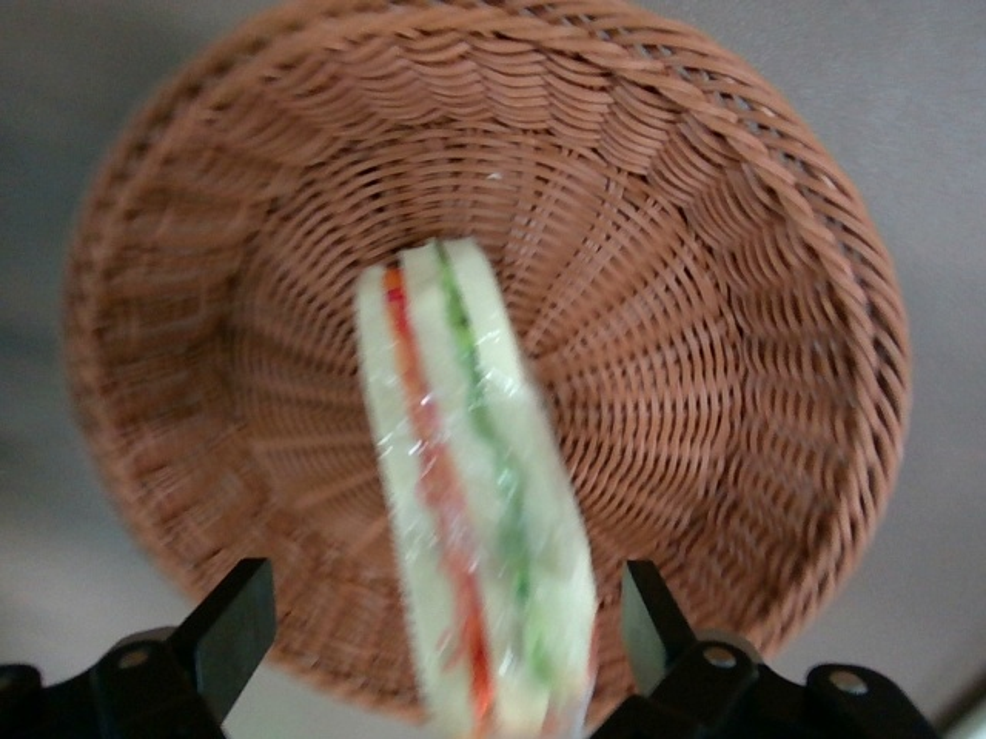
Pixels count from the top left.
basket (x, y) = (724,277)
